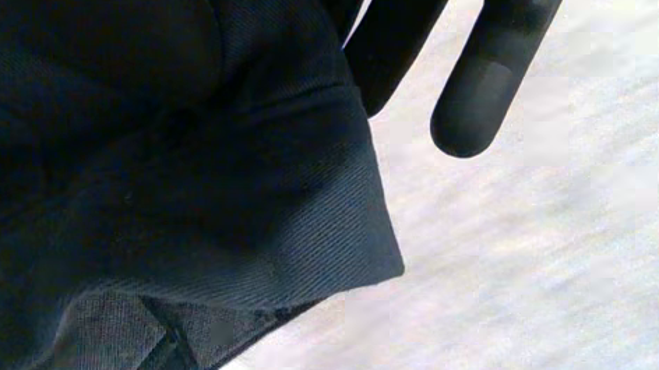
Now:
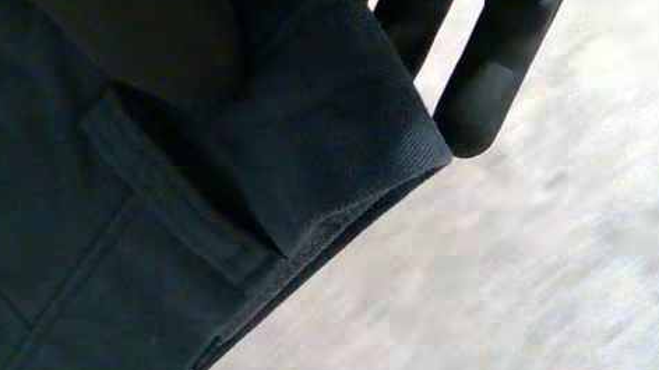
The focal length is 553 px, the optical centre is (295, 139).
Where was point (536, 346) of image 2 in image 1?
[621, 150]
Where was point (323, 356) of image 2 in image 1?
[409, 140]
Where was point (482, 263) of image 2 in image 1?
[578, 66]
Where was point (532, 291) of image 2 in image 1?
[627, 97]
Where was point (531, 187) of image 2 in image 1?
out of view
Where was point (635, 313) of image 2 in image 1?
out of view
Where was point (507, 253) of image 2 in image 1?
[607, 58]
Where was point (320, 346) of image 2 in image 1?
[407, 132]
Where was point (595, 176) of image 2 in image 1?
out of view
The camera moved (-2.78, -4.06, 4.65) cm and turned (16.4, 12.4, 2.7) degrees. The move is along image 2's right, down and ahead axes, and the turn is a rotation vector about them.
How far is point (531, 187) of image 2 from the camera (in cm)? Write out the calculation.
Match in image 1: out of view, so can't triangulate
Estimated depth ≈ 55.4 cm
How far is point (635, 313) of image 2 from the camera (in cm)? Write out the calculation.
Match in image 1: out of view, so can't triangulate
Estimated depth ≈ 52.9 cm
